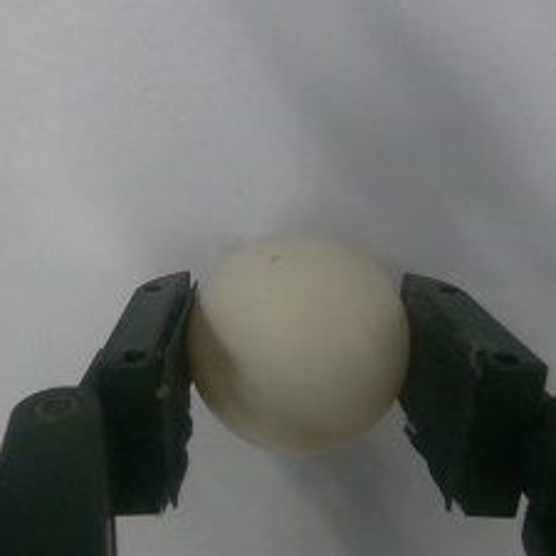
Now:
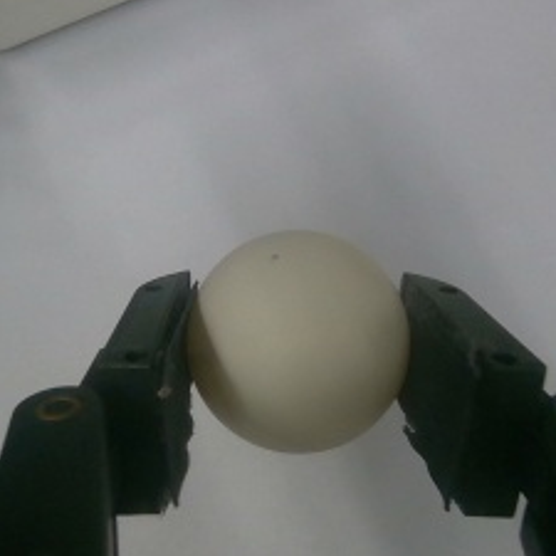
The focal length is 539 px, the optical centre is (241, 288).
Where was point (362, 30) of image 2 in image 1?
out of view
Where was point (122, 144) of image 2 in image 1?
out of view
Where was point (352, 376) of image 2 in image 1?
moved
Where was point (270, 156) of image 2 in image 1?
out of view
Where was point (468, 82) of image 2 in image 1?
out of view
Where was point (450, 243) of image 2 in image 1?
out of view
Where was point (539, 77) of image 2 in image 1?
out of view
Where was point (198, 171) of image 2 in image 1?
out of view
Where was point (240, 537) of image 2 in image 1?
out of view
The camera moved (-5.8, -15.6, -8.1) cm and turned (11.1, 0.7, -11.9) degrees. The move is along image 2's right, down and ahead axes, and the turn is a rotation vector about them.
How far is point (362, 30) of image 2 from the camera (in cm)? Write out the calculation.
Match in image 1: out of view, so can't triangulate
Depth by eye ≈ 26.5 cm
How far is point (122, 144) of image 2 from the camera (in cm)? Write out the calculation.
Match in image 1: out of view, so can't triangulate
Depth by eye ≈ 25.5 cm
